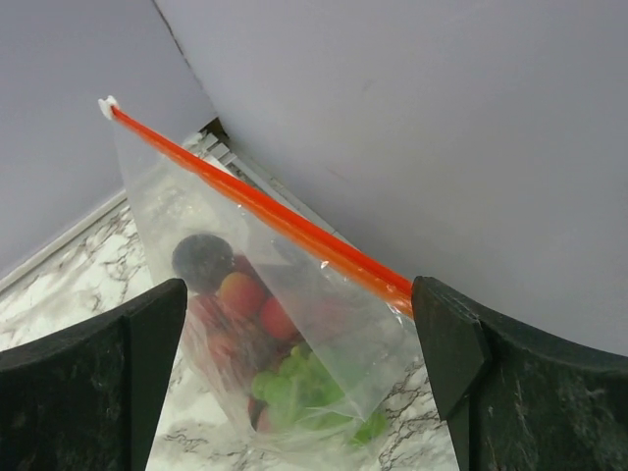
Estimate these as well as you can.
Camera depth of the orange strip at pixel (369, 274) relative to the bag at pixel (260, 339): closer.
On the horizontal axis of the image, the gripper is positioned relative to the orange strip at pixel (369, 274) on the left.
Measured against the orange strip at pixel (369, 274), the bag at pixel (260, 339) falls to the left in the image.
